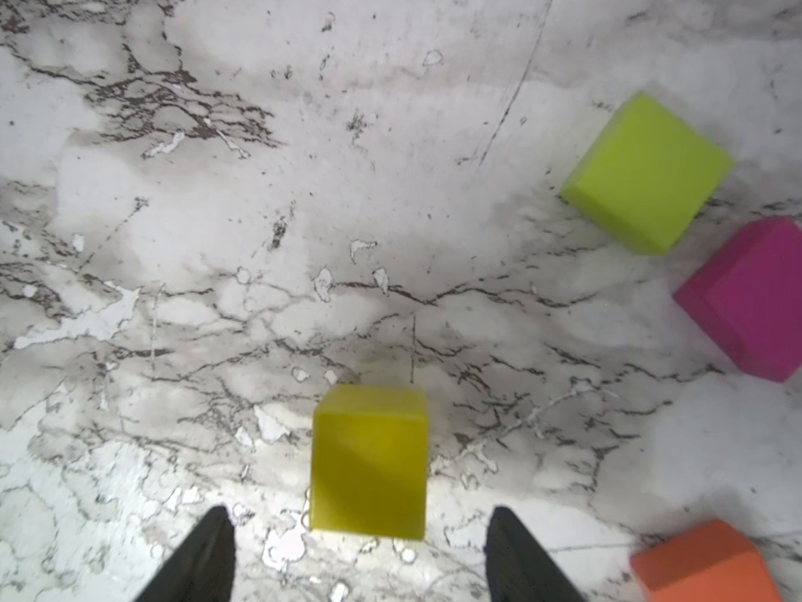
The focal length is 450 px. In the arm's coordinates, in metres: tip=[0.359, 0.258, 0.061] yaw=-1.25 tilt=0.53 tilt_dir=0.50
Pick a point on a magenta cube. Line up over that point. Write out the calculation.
Magenta cube: at (770, 299)
Going straight down, the gripper lands at: (364, 501)
Offset right in the picture ≈ 0.107 m
Offset up in the picture ≈ 0.045 m
Picture right, in the arm's axes = (cos(yaw), sin(yaw)) = (cos(-1.25), sin(-1.25)) = (0.315, -0.949)
Picture up, in the arm's axes = (-sin(yaw), cos(yaw)) = (0.949, 0.315)
Move = offset right × picture right + offset up × picture up = 0.107 × (0.315, -0.949) + 0.045 × (0.949, 0.315) = (0.076, -0.087) m
Goal = tip + move = (0.359, 0.258) + (0.076, -0.087) = (0.435, 0.171) m
Distance to move = √(0.076² + (-0.087)²) = 0.116 m
Lined up before the move (within 0.02 m)? 0.116 ≥ 0.02, so no
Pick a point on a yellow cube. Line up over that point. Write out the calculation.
Yellow cube: at (369, 423)
Going straight down, the gripper lands at: (364, 501)
Offset right in the picture ≈ 0.001 m
Offset up in the picture ≈ 0.018 m
Picture right, in the arm's axes = (cos(yaw), sin(yaw)) = (cos(-1.25), sin(-1.25)) = (0.315, -0.949)
Picture up, in the arm's axes = (-sin(yaw), cos(yaw)) = (0.949, 0.315)
Move = offset right × picture right + offset up × picture up = 0.001 × (0.315, -0.949) + 0.018 × (0.949, 0.315) = (0.017, 0.005) m
Goal = tip + move = (0.359, 0.258) + (0.017, 0.005) = (0.376, 0.263) m
Distance to move = √(0.017² + 0.005²) = 0.018 m
Lined up before the move (within 0.02 m)? 0.018 < 0.02, so yes
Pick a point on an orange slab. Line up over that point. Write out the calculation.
Orange slab: at (702, 575)
Going straight down, the gripper lands at: (364, 501)
Offset right in the picture ≈ 0.088 m
Offset up in the picture ≈ -0.023 m
Picture right, in the arm's axes = (cos(yaw), sin(yaw)) = (cos(-1.25), sin(-1.25)) = (0.315, -0.949)
Picture up, in the arm's axes = (-sin(yaw), cos(yaw)) = (0.949, 0.315)
Move = offset right × picture right + offset up × picture up = 0.088 × (0.315, -0.949) + (-0.023) × (0.949, 0.315) = (0.006, -0.091) m
Goal = tip + move = (0.359, 0.258) + (0.006, -0.091) = (0.365, 0.167) m
Distance to move = √(0.006² + (-0.091)²) = 0.091 m
Lined up before the move (within 0.02 m)? 0.091 ≥ 0.02, so no
